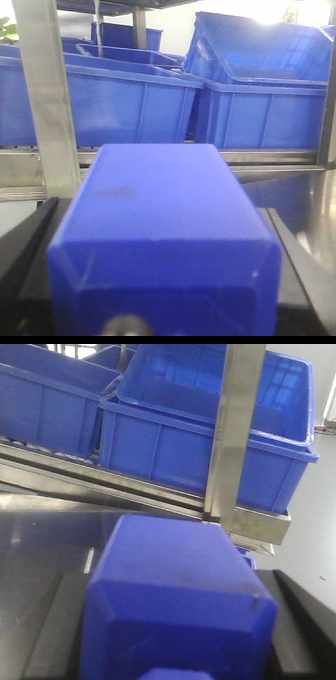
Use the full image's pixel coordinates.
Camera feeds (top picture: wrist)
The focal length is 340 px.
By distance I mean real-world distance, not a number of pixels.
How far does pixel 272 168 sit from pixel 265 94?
6.46 inches

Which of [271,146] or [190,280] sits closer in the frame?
[190,280]

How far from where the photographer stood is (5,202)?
656 millimetres

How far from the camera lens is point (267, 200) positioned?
2.193 feet

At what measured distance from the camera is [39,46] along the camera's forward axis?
529 mm

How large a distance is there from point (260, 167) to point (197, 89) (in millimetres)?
227

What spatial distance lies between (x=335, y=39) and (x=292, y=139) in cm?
23.3

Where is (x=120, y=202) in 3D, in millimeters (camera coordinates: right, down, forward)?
(-12, 8, 85)

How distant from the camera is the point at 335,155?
80.1 centimetres

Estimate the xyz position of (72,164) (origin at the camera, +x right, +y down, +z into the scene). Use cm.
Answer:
(-17.0, -0.6, 61.0)

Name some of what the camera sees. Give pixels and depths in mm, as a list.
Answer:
- blue rectangular plastic block [166,238]: 69 mm

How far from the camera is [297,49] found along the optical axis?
1086 mm

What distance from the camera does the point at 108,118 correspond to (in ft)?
2.36

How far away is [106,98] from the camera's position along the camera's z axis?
70.0cm

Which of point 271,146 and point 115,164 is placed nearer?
point 115,164

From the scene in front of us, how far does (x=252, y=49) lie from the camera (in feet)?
3.43

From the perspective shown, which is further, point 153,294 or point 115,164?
point 115,164

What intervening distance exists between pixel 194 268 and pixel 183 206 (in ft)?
0.06
